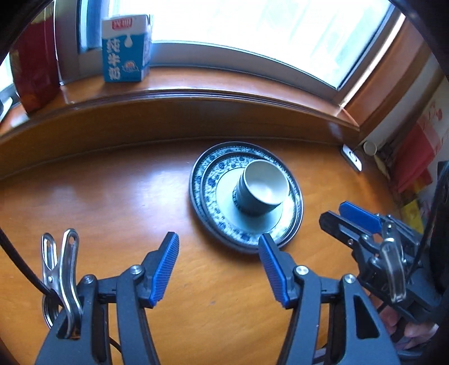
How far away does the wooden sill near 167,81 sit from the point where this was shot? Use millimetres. about 187 millimetres
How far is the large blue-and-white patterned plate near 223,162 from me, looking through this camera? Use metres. about 0.235 metres
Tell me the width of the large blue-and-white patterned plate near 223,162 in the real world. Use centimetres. about 16.3 centimetres
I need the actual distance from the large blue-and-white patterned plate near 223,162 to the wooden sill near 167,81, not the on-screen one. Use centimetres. about 13.7 centimetres
